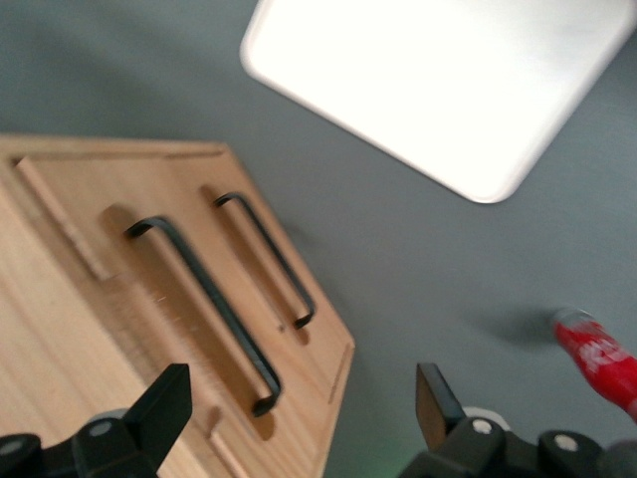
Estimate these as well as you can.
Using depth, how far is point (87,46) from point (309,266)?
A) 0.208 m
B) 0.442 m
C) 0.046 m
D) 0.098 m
B) 0.442 m
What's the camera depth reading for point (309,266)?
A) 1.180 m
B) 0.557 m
B) 0.557 m
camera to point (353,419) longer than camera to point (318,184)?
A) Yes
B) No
A) Yes
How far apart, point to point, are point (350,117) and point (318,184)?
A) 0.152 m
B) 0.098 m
B) 0.098 m
